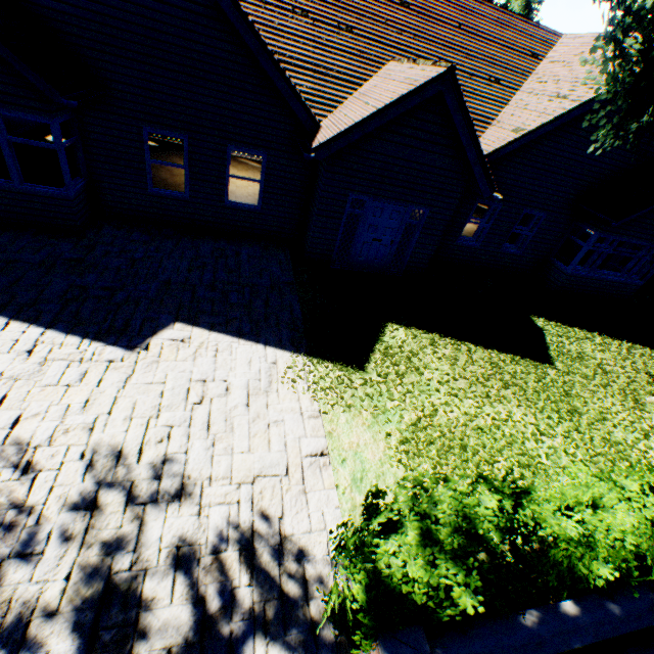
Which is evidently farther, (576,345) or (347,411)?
(576,345)

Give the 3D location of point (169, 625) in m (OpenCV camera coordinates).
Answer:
(-1.61, 3.05, 3.33)

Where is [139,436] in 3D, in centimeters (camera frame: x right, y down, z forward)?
(-272, 159, 474)

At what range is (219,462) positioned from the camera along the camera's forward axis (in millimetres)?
4730

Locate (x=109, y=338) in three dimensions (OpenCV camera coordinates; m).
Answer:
(-3.98, 0.22, 5.99)

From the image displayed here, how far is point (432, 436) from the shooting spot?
19.4 ft

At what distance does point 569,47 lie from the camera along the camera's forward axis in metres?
11.8

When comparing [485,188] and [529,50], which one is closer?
[485,188]

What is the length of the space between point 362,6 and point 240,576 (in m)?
14.1

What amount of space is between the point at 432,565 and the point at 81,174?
1103 centimetres

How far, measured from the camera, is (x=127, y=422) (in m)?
4.86

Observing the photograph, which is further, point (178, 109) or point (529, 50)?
point (529, 50)

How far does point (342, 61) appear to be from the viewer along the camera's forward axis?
9203mm

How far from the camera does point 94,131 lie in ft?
26.1

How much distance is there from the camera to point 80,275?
7.14 m

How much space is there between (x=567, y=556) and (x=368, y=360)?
4495 mm

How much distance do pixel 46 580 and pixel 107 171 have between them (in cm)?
893

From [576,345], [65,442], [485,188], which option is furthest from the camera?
[576,345]

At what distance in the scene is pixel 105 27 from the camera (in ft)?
22.6

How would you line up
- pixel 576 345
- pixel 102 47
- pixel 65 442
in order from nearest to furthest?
1. pixel 65 442
2. pixel 102 47
3. pixel 576 345

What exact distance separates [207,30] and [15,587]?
9.95 meters

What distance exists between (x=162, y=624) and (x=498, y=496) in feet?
12.0

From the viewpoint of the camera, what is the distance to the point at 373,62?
9.54 metres
